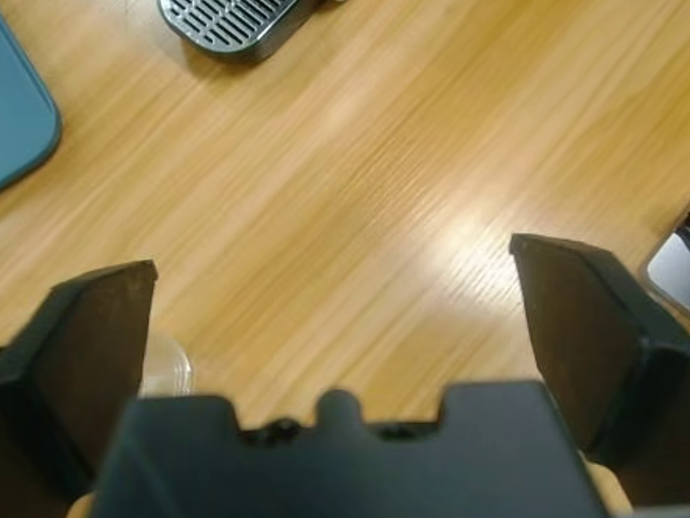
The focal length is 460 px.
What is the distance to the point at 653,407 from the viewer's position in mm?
76

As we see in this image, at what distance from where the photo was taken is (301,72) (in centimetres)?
34.1

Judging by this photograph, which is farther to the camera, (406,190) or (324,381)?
(406,190)

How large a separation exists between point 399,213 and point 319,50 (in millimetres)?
133

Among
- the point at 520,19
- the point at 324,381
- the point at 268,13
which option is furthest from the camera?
the point at 520,19

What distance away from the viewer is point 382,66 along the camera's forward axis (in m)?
0.342

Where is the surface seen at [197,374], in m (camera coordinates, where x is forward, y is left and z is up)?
(0.293, 0.095, -0.075)

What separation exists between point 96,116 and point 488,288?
0.974ft

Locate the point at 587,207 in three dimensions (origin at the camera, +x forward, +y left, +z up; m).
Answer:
(0.318, -0.162, 0.034)

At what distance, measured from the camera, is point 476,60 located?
0.343 meters

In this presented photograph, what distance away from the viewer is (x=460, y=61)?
1.126ft

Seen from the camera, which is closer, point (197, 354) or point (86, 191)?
point (197, 354)

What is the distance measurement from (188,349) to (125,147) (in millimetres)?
149

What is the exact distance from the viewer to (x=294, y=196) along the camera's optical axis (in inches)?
12.61

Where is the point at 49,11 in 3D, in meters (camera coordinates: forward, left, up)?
(0.352, 0.220, 0.183)

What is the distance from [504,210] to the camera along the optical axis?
31.8 centimetres

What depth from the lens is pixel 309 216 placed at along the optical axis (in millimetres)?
317

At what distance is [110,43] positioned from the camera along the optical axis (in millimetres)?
346

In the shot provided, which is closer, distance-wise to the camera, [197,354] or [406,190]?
[197,354]

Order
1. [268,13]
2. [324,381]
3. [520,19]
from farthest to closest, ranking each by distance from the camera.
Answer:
[520,19] → [268,13] → [324,381]

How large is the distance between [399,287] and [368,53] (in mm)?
170

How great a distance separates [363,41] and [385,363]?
0.752 feet

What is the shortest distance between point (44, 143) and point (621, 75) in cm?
40.3
